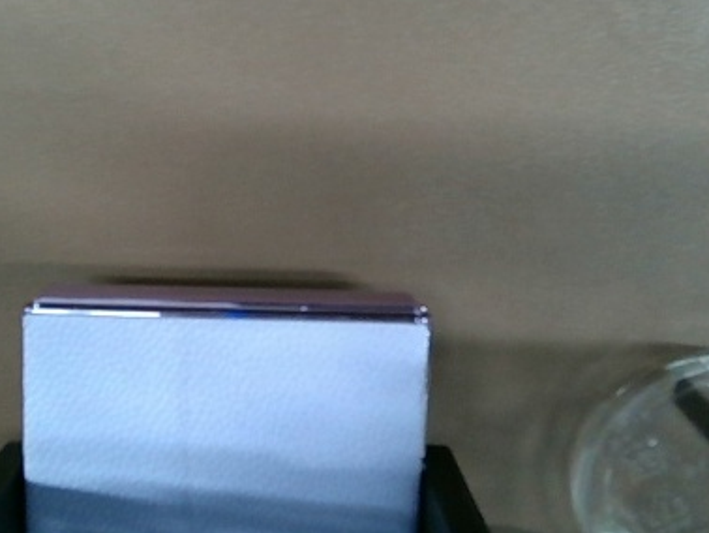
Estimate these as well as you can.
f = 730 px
The vector from the point at [152, 79] to the phone at [226, 477] has a length of 8.0 cm.
The distance separating the point at [160, 25] and the point at [111, 396] is roughly 7.4 cm.
From the lens, the phone at [226, 477] is about 13.7 cm away.
The image puts the point at [111, 396] at a depth of 13.2 cm.
The distance from the camera to the point at [70, 111] is 14.4 cm.
